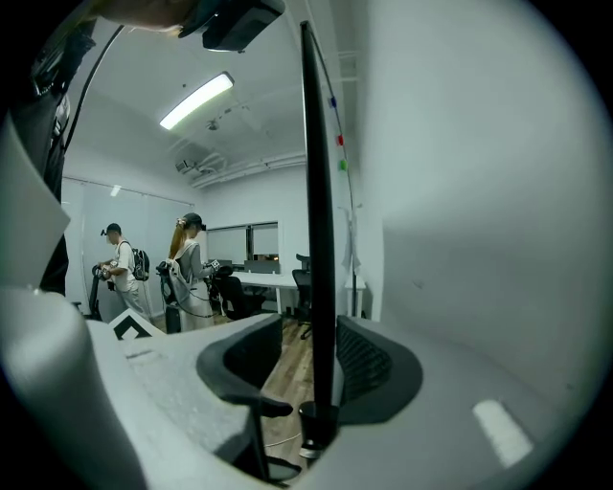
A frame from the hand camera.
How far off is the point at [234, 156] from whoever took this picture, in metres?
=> around 2.74 meters
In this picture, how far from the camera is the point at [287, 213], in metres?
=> around 2.65 meters
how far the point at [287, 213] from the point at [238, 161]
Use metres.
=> around 1.72 meters
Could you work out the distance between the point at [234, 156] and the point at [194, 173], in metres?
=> around 1.02 meters
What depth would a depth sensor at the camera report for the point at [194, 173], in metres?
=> around 2.64 meters
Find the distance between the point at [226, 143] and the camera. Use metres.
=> around 2.40 meters
